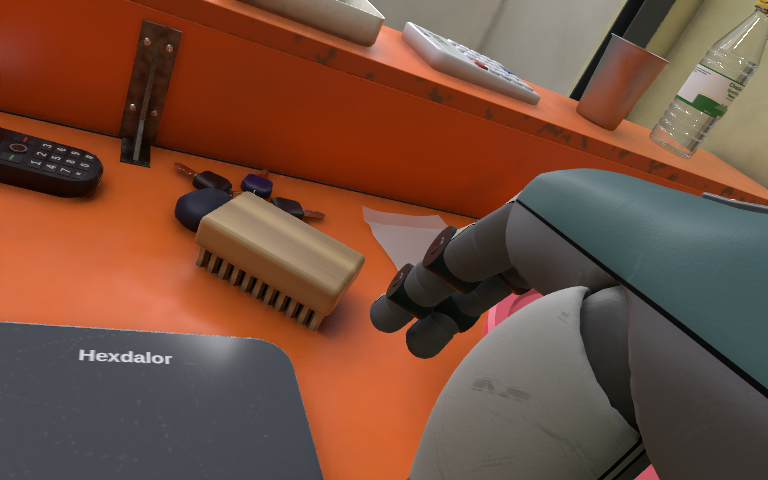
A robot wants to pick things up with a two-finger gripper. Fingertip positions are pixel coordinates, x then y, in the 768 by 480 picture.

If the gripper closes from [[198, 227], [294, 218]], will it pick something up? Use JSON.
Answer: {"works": false, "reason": "slips"}

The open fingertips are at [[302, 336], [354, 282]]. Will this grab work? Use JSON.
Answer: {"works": false, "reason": "off_balance"}

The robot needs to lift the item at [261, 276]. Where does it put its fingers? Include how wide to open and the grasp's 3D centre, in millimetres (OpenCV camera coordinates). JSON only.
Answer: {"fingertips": [[243, 297], [353, 283]], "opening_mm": 90, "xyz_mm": [-55, 34, 387]}

